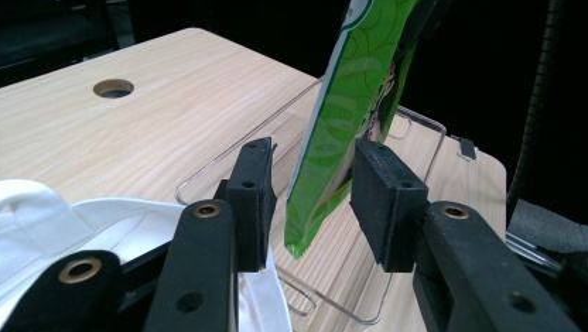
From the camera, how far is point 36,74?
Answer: ~33.4in
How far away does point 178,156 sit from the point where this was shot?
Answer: ~13.7in
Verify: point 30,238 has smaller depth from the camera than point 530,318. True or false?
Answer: false
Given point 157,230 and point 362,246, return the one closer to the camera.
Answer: point 157,230
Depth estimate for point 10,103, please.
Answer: ~14.0in
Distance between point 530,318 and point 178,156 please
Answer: ~13.6in
